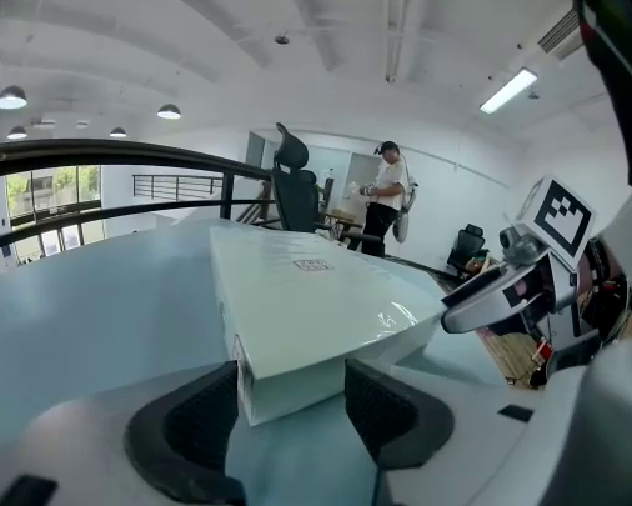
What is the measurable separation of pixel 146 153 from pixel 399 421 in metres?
0.855

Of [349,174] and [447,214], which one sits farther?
[349,174]

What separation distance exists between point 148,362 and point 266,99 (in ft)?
16.251

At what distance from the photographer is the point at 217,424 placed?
0.056 metres

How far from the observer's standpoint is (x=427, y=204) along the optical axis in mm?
3382

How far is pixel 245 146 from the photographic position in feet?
13.630

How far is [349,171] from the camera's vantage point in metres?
5.202

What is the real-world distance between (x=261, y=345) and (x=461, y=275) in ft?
14.059

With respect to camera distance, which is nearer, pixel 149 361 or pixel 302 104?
pixel 149 361

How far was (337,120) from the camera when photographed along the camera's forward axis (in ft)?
11.016

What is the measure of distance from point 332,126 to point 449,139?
2.219 meters

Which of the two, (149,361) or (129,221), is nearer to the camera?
(149,361)

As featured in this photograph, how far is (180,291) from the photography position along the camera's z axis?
8.49 inches

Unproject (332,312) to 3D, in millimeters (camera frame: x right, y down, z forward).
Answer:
(12, 41, 124)

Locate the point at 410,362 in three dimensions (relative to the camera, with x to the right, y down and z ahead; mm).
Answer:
(110, 122, 183)

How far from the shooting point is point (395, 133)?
3182mm

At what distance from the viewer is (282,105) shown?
347.2cm

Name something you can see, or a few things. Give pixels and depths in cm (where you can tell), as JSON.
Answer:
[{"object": "box", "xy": [299, 317], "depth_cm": 11.3}, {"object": "standing person", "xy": [387, 199]}]
